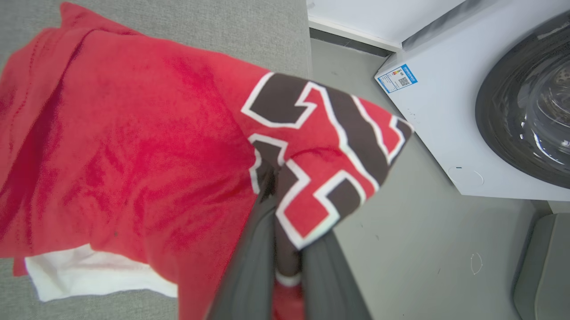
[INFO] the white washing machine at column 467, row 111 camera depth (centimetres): 65.0
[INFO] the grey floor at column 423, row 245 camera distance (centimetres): 79.7
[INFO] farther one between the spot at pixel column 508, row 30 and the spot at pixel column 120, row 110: spot at pixel column 508, row 30
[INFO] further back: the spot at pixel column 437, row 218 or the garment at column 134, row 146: spot at pixel column 437, row 218
